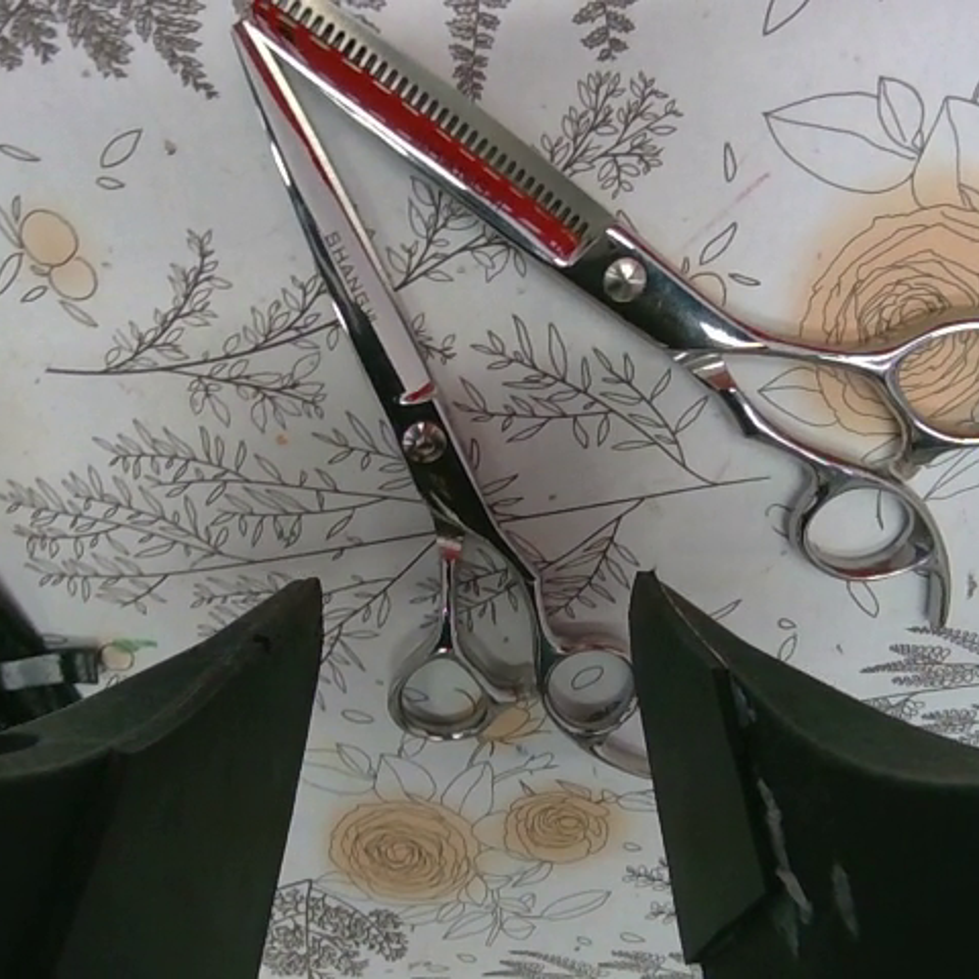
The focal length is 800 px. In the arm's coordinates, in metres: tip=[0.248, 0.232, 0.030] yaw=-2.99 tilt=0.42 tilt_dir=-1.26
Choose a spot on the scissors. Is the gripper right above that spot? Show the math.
Scissors: pixel (390, 92)
Going straight down, the gripper lands at: (484, 554)
Error right in the image: about -0.014 m
Error up in the image: about 0.085 m
Image right, in the arm's axes = (cos(yaw), sin(yaw)) = (cos(-2.99), sin(-2.99)) = (-0.989, -0.151)
Image up, in the arm's axes = (-sin(yaw), cos(yaw)) = (0.151, -0.989)
Move = error right * image right + error up * image up = -0.014 * (-0.989, -0.151) + 0.085 * (0.151, -0.989) = (0.027, -0.082) m
Target = tip + move = (0.248, 0.232) + (0.027, -0.082) = (0.275, 0.150) m
Length of the move = sqrt(0.027^2 + (-0.082)^2) = 0.086 m
Lined up (within 0.02 m)? 0.086 >= 0.02, so no
